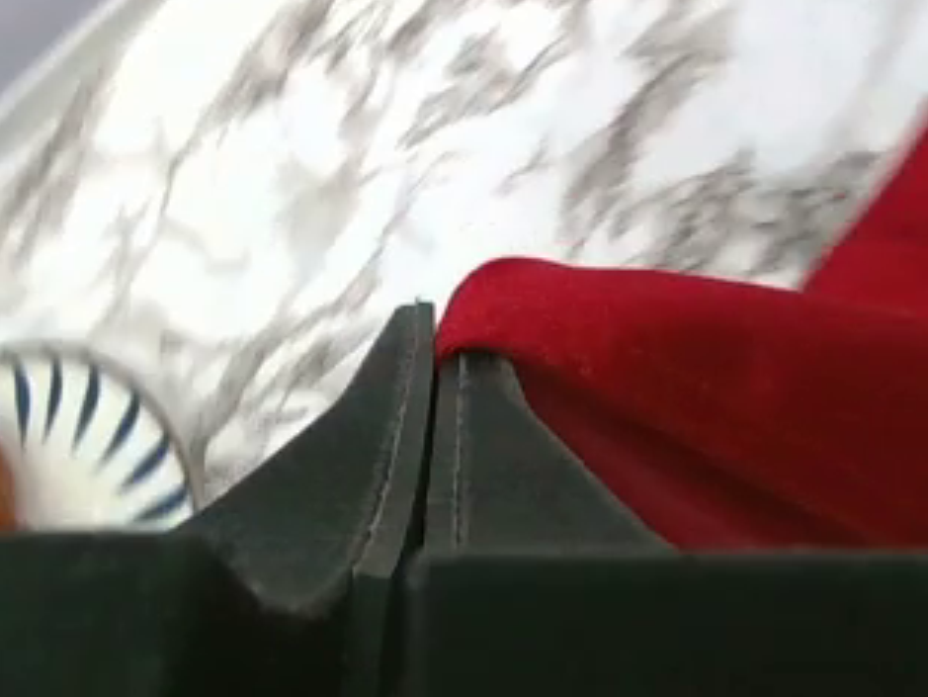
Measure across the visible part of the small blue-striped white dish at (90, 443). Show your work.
Actual size: about 7.7 cm
Edge pixels: (18, 485), (135, 380)
Apparent size = sqrt((135 - 18)^2 + (485 - 380)^2) = 157 px
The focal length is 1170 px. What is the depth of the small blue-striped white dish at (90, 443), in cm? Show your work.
Distance = focal length * actual size / apparent size = 1170 * 7.7 / 157 = 57.4 cm
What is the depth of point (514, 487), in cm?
8.7
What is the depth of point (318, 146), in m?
0.57
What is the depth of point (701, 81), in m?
0.53
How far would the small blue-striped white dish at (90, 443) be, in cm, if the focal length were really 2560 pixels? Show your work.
Distance = focal length * actual size / apparent size = 2560 * 7.7 / 157 = 125.6 cm
